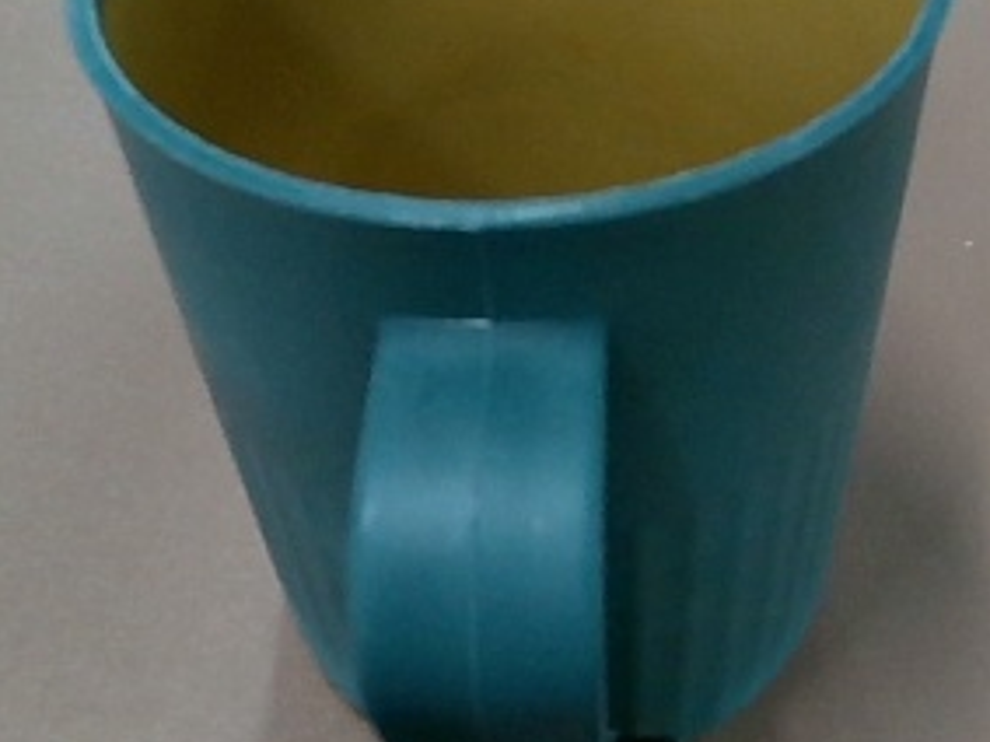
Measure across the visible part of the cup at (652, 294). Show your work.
Physical span: about 6.6 cm
Opposite edges: (235, 454), (899, 201)
Apparent span = sqrt((899 - 235)^2 + (454 - 201)^2) = 711 px
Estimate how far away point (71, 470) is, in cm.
19.3
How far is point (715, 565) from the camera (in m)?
0.133
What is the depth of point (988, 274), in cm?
24.1
